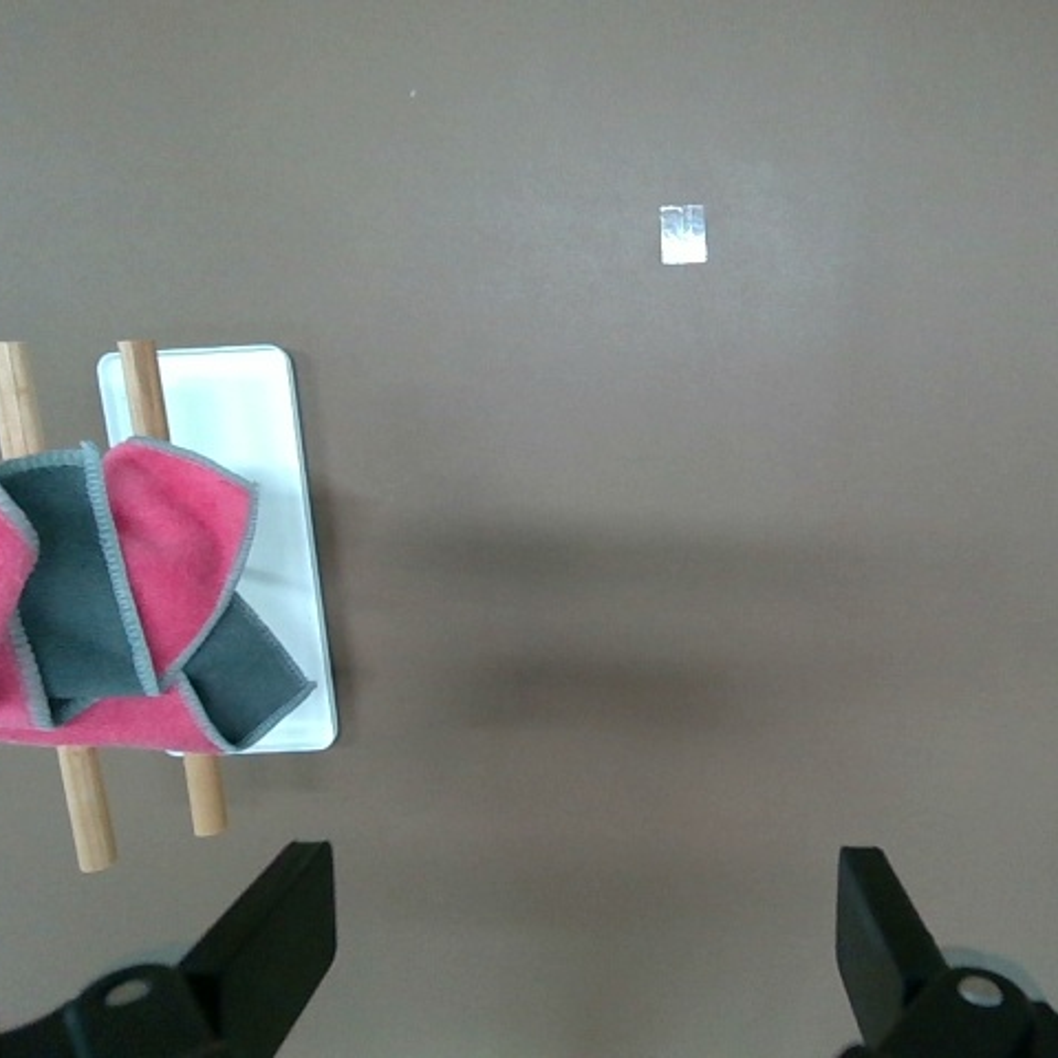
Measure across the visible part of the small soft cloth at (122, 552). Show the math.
True size ≈ 13.4 cm
Edge pixels: (122, 444), (122, 743)
Size in the image = 743 − 444 = 299 px
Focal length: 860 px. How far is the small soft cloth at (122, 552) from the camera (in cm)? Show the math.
Depth = focal length × true size ÷ size in the image = 860 × 13.4 ÷ 299 = 38.5 cm
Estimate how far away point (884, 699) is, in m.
0.523
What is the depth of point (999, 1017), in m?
0.099
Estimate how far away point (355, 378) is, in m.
0.483
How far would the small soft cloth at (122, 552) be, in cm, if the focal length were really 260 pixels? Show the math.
Depth = focal length × true size ÷ size in the image = 260 × 13.4 ÷ 299 = 11.7 cm
